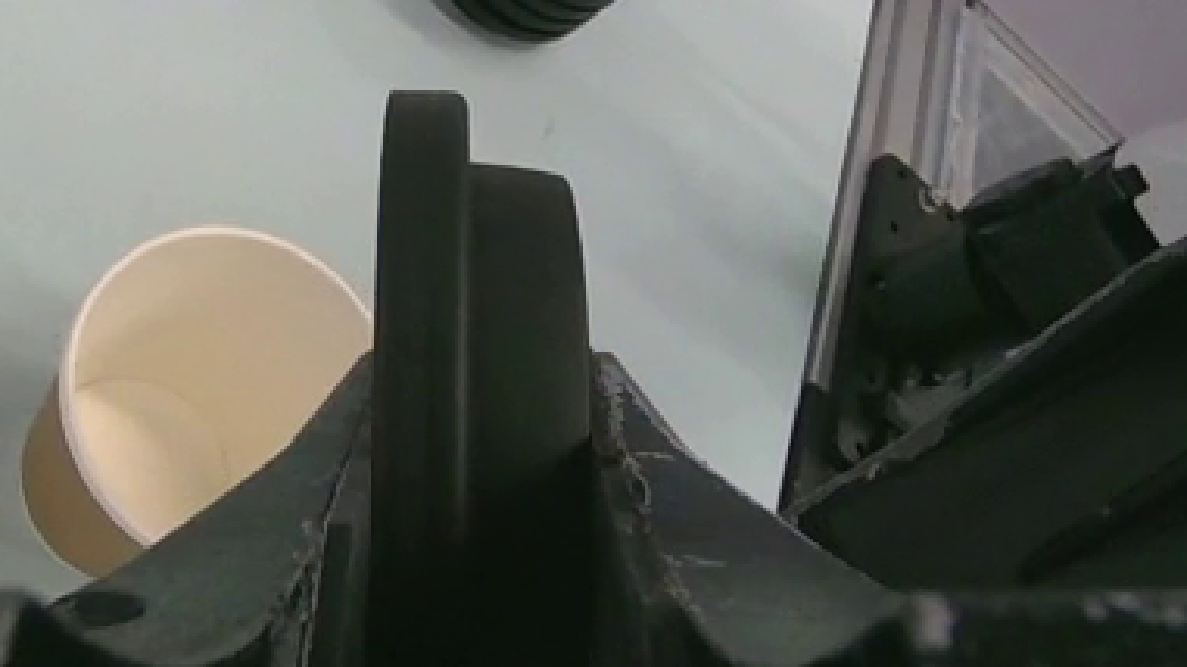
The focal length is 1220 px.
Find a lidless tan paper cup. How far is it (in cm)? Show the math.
Position in the image: (216, 338)
Edges: (35, 522), (304, 253)
Size in pixels = sqrt((304 - 35)**2 + (522 - 253)**2) = 380 px
True size ~ 10.5 cm
Distance = focal length * true size / size in pixels = 1220 * 10.5 / 380 = 33.7 cm
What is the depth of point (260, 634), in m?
0.065
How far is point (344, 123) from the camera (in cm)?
46.8
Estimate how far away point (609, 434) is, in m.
0.112
